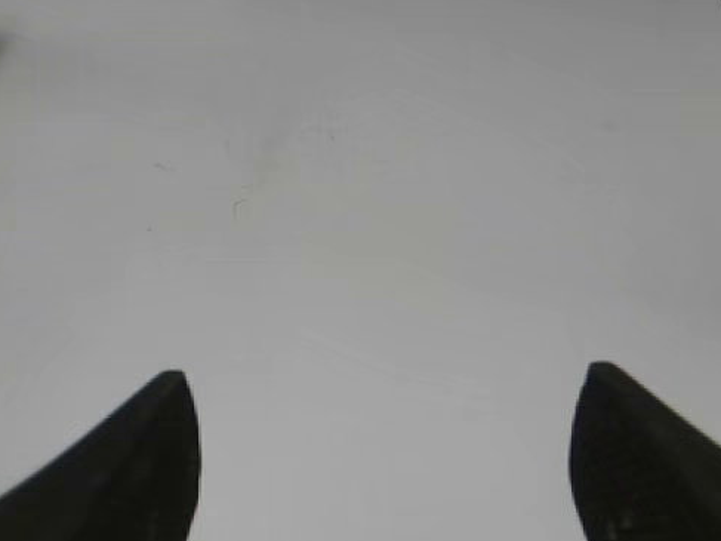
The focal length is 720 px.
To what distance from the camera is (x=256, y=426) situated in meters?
0.341

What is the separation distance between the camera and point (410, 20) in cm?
54.3

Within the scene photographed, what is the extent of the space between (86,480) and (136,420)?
15 millimetres

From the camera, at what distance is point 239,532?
312 millimetres

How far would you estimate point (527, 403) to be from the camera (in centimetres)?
35.1

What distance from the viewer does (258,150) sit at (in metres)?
0.452

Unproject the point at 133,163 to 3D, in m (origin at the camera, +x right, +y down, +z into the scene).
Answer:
(-0.134, -0.063, 0.442)

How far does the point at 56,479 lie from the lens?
0.285ft

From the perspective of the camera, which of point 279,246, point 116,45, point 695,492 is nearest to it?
point 695,492

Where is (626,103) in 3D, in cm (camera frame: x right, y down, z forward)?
(18.3, -11.5, 49.3)

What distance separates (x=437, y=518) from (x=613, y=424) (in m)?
0.232

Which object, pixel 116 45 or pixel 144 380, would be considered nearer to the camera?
pixel 144 380

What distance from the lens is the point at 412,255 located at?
0.405m

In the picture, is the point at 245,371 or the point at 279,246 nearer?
the point at 245,371

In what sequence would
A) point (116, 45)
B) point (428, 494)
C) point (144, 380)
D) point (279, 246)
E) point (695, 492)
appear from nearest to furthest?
point (695, 492), point (428, 494), point (144, 380), point (279, 246), point (116, 45)

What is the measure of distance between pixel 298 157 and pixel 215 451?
0.193m

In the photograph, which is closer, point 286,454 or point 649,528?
point 649,528

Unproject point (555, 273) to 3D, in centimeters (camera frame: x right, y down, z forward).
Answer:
(10.9, 0.2, 40.1)

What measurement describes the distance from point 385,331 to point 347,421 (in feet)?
0.177

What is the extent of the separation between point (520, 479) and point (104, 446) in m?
0.267

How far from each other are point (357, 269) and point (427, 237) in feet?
0.152

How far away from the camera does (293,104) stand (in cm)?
48.1

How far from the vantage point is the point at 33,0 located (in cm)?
53.9
